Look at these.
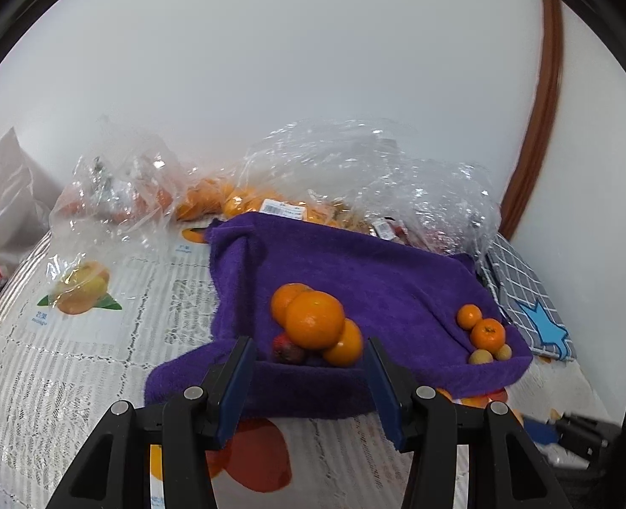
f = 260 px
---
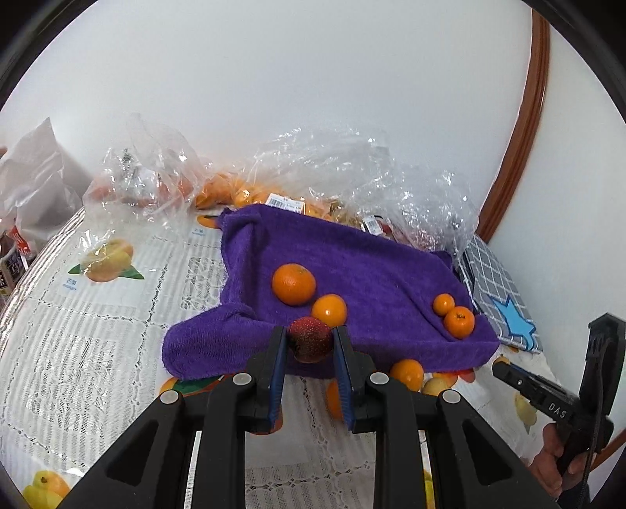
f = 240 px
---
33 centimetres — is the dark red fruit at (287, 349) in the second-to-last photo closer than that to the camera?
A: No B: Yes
B
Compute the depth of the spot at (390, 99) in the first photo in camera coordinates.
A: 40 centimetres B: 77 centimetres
A
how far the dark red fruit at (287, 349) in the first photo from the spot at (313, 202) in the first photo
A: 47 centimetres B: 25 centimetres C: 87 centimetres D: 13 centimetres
B
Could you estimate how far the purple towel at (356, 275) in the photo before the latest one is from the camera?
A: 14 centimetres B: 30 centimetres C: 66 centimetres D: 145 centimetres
B
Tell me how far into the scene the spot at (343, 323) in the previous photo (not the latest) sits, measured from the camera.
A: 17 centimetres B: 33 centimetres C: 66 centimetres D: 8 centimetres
A
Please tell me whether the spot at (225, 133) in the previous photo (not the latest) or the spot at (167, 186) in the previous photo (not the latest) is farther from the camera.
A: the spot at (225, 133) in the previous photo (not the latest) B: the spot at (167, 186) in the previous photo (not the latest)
A
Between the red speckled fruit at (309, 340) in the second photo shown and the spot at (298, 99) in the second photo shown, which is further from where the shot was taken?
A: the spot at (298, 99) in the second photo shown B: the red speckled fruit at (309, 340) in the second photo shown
A
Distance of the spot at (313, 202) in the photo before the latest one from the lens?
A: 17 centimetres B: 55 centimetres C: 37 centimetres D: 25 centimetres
C
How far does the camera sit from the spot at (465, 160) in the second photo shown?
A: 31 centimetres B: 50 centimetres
B
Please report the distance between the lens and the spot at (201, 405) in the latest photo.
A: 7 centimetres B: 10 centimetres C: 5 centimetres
A
